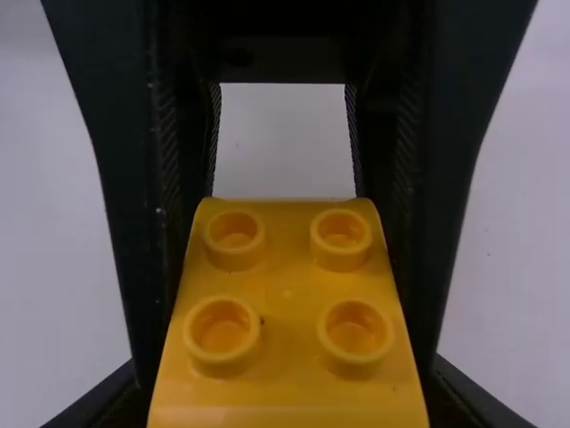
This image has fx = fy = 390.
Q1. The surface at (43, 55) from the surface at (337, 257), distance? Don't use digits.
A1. twenty-eight centimetres

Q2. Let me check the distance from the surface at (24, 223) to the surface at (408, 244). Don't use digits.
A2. fifteen centimetres

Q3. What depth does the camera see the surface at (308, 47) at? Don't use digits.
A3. ten centimetres

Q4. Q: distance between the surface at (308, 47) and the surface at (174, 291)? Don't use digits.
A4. seven centimetres

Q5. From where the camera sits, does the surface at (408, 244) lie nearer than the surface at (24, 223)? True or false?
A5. true

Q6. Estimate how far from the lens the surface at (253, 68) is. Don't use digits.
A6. eleven centimetres

